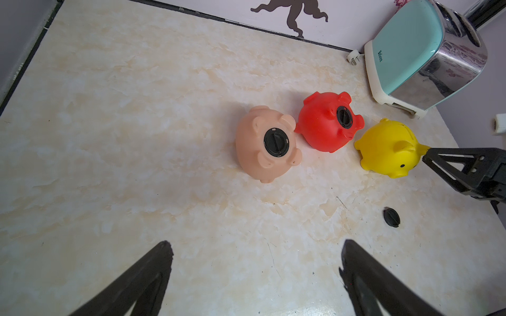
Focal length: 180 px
Q: Relative distance to fingertips: is the yellow piggy bank located at (390, 149) or the red pig located at (329, 124) closer?
A: the red pig
